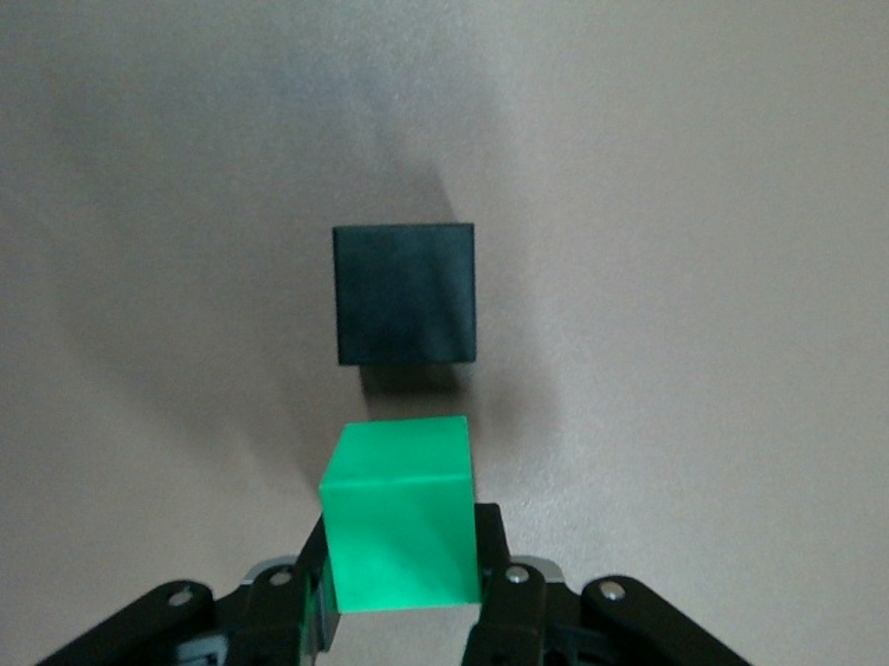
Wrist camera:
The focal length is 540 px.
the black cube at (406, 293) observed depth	0.126 metres
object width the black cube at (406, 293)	0.032 metres
